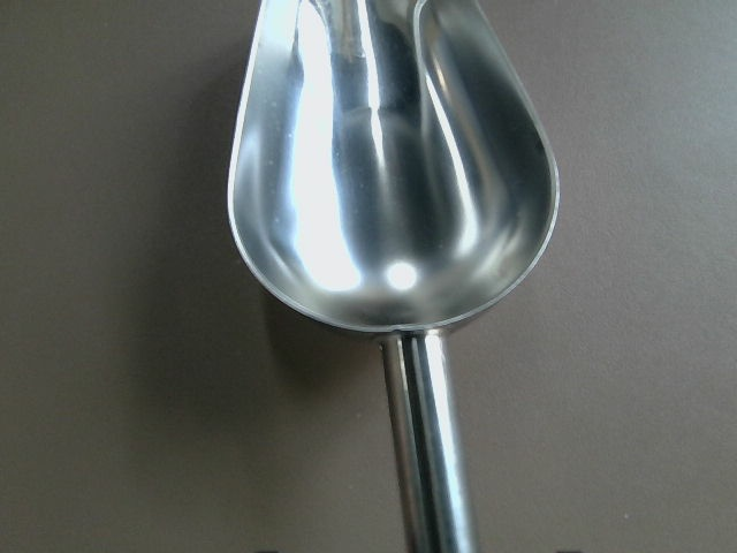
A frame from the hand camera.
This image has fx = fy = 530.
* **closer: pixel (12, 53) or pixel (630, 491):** pixel (630, 491)
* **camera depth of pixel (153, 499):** 18.6 cm
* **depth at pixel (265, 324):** 19.6 cm
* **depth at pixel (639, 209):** 19.9 cm
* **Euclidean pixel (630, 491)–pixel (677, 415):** 3.1 cm
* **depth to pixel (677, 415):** 18.6 cm
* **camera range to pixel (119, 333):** 19.7 cm
